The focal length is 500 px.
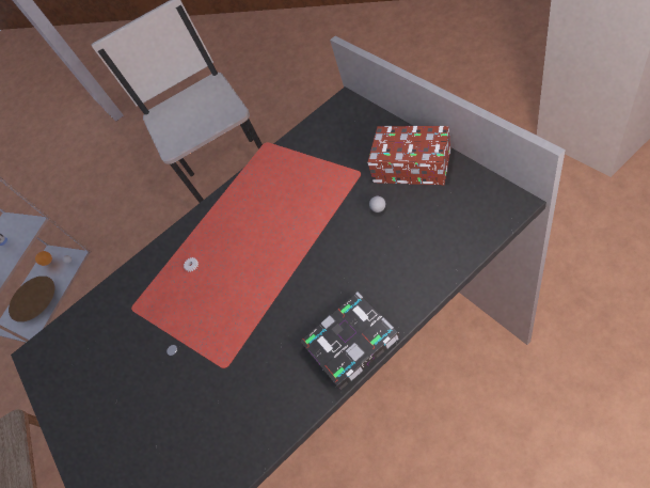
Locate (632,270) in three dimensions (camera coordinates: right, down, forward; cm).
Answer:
(114.8, 10.0, 186.5)

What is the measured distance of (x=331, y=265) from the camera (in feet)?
3.928

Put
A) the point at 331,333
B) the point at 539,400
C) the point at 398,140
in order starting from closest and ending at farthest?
the point at 331,333 < the point at 398,140 < the point at 539,400

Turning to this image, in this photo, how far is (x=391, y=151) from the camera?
4.047 ft

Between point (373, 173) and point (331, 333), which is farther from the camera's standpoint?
point (373, 173)

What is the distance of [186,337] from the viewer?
1194mm

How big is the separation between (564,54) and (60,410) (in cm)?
198.4

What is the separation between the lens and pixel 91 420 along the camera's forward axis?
3.751ft

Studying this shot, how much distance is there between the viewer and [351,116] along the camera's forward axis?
1.456 m

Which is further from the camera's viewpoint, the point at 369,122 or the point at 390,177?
the point at 369,122

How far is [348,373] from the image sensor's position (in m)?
1.009

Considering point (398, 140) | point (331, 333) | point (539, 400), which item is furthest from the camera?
point (539, 400)

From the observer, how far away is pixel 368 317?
1.063m

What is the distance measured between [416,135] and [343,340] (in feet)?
1.772

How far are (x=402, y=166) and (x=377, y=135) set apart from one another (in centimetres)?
12.1

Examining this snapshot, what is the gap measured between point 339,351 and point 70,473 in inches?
25.23

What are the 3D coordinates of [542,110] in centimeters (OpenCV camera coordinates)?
(93.1, -57.1, 214.5)

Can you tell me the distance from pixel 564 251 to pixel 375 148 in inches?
44.40

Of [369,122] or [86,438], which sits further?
[369,122]

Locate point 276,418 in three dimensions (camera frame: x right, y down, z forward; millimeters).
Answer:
(-98, 357, 1030)

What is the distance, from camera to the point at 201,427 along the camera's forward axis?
1.063 metres

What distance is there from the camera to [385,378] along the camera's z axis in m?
1.893

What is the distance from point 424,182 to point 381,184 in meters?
0.111
